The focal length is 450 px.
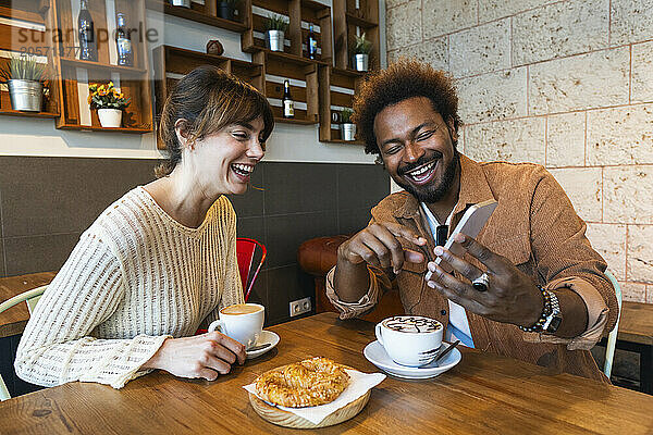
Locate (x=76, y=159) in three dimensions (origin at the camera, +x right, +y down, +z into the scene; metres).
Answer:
(-1.32, -0.31, 2.38)

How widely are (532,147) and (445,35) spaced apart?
3.91 ft

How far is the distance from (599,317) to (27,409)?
1162mm

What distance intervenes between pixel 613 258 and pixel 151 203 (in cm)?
289

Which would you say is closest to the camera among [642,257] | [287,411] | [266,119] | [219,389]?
[287,411]

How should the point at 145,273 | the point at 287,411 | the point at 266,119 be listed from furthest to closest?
1. the point at 266,119
2. the point at 145,273
3. the point at 287,411

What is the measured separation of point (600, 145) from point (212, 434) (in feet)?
9.87

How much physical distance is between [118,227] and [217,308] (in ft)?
1.47

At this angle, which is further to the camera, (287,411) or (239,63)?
(239,63)

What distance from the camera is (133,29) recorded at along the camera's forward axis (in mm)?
2535

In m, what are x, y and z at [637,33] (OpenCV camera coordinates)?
(1.86, -1.10, 2.69)

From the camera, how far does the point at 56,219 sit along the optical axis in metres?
2.32

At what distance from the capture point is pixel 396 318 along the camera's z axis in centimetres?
102

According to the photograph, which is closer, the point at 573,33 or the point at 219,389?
the point at 219,389

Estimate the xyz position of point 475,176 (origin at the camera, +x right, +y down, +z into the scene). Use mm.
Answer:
(490, -135, 1483)

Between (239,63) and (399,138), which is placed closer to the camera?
(399,138)

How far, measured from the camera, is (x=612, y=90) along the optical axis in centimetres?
281

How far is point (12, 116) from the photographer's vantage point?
2174 millimetres

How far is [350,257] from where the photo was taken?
121 cm

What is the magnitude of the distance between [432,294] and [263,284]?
1.96 meters

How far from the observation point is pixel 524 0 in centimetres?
316

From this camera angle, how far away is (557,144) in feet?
10.1

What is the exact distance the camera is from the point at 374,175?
4.08 m
